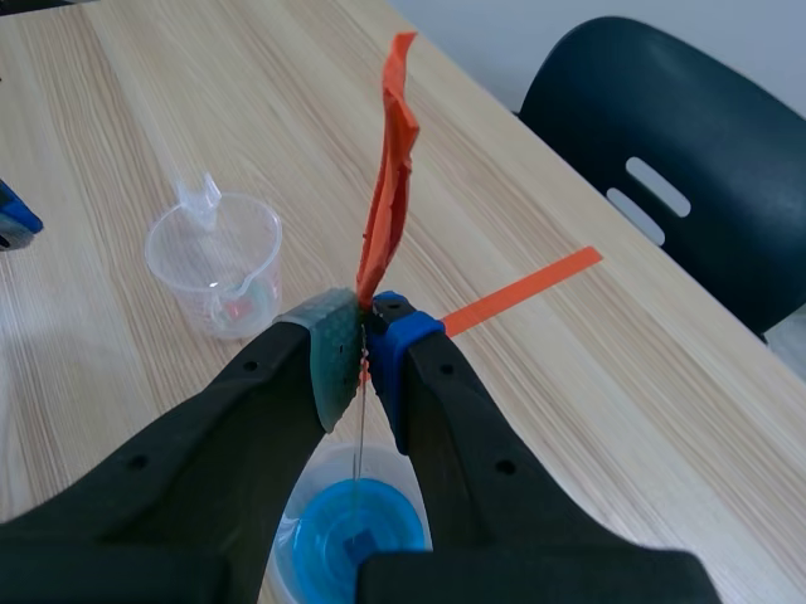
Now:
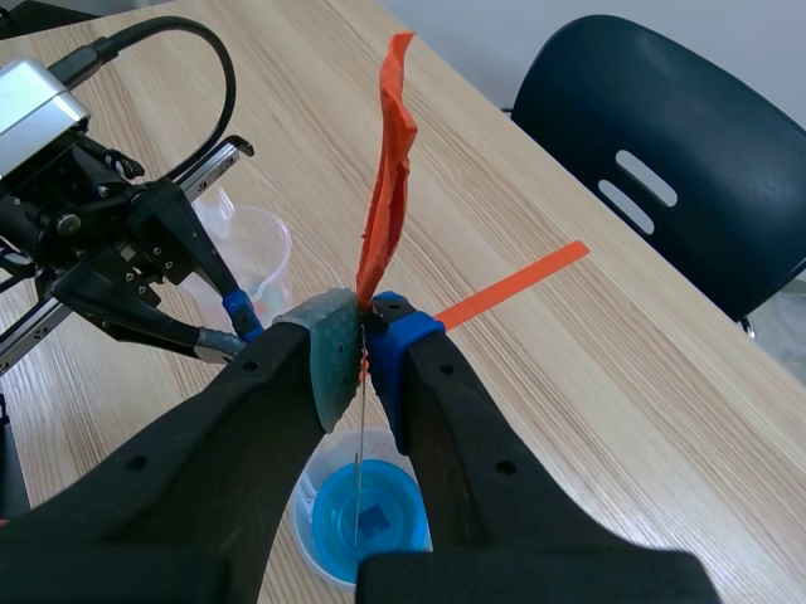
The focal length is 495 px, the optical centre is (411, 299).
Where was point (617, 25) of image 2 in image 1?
[629, 27]
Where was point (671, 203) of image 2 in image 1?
[684, 213]
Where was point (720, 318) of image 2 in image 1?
[741, 334]
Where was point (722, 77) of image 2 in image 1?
[740, 83]
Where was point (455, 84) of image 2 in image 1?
[461, 83]
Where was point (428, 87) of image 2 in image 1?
[434, 85]
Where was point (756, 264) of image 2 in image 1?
[776, 278]
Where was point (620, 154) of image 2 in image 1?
[631, 161]
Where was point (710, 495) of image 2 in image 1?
[737, 526]
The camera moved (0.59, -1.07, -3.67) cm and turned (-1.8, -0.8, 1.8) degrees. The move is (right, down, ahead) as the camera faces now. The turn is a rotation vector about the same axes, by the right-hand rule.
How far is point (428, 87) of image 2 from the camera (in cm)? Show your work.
Match in image 1: (434, 85)
Lens distortion: small
With the camera's turn undone = (434, 85) rotated by (1.8, 0.8, -1.8) degrees = (434, 65)
Shift in y = 65 − 87 = -22 px
Pixels from centre = 65 − 299 = -234 px
Depth = (focal length × move down − pixels from centre × move ahead) ÷ shift = (495 × (-1.07) − (-234) × (-3.67)) ÷ (-22) = (-529.65 − 858.78) ÷ (-22) = -1388.43 ÷ (-22) = 63.1 cm
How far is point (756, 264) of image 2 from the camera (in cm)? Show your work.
Match in image 1: (776, 278)
Lens distortion: small
With the camera's turn undone = (776, 278) rotated by (1.8, 0.8, -1.8) degrees = (787, 250)
Shift in x = 787 − 756 = 31 px
Pixels from centre = 787 − 411 = 376 px
Depth = (focal length × move right − pixels from centre × move ahead) ÷ shift = (495 × 0.59 − 376 × (-3.67)) ÷ 31 = (292.05 − (-1379.92)) ÷ 31 = 1671.97 ÷ 31 = 53.9 cm
